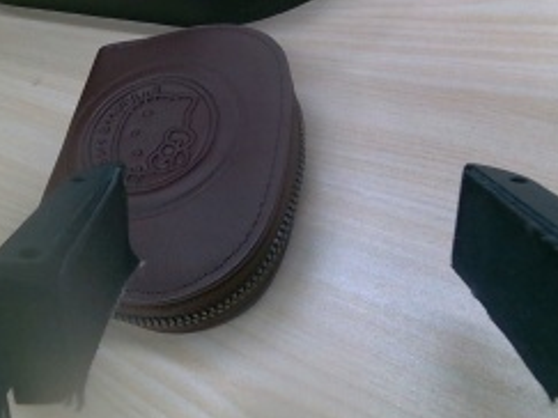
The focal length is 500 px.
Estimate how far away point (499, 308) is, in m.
0.086
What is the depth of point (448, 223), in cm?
14.9
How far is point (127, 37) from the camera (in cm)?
25.0
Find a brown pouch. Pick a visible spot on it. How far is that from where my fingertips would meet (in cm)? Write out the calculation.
Where the fingertips would meet: pixel (286, 191), depth ≈ 11.2 cm
Brown pouch: pixel (189, 113), depth ≈ 16.9 cm
Forward = object depth − fingertip depth = 16.9 − 11.2 = 5.7 cm
Right of the fingertips ≈ -2.8 cm
Down from the fingertips ≈ -2.3 cm
Distance = √(forward² + right² + down²) = √(5.7² + (-2.8)² + (-2.3)²) = 6.8 cm
